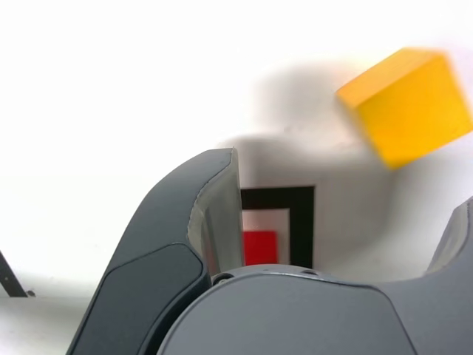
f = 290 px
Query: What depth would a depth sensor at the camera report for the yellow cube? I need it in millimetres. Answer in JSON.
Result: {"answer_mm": 127}
